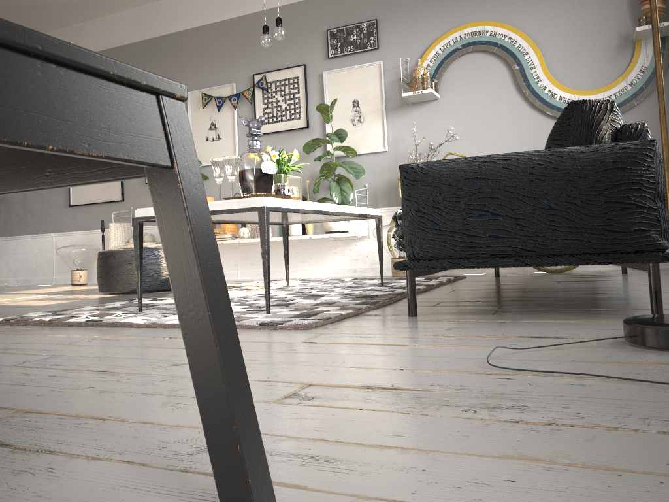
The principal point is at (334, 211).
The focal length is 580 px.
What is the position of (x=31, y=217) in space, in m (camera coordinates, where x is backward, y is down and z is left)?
(-6.92, 0.08, 3.63)

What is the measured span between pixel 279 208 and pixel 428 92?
2542 millimetres

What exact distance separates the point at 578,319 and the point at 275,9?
459 centimetres

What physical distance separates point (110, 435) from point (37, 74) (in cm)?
69

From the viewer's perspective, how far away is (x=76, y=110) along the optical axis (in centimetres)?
46

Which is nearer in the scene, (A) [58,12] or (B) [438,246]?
(B) [438,246]

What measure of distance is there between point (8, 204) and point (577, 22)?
21.6 ft

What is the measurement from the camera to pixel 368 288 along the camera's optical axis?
3.43 m

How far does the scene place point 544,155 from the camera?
79.1 inches

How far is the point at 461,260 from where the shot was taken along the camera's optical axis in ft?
6.88

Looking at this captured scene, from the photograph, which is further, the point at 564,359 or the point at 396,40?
the point at 396,40

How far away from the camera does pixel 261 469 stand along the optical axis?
0.56 metres

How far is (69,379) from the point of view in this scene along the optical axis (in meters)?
1.38

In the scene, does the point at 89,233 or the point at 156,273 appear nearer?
the point at 156,273

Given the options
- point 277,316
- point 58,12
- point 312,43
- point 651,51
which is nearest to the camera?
point 277,316

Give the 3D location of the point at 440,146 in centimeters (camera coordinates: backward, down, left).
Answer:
(-489, -55, -90)

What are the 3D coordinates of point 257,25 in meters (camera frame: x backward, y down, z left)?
(-5.69, -1.83, 0.76)

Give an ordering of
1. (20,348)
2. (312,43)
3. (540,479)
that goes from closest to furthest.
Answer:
(540,479) → (20,348) → (312,43)

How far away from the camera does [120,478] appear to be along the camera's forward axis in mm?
743

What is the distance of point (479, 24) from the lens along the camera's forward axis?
4754 millimetres

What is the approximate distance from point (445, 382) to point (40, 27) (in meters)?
7.11

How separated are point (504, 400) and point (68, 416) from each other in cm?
78

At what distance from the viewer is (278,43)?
558 cm
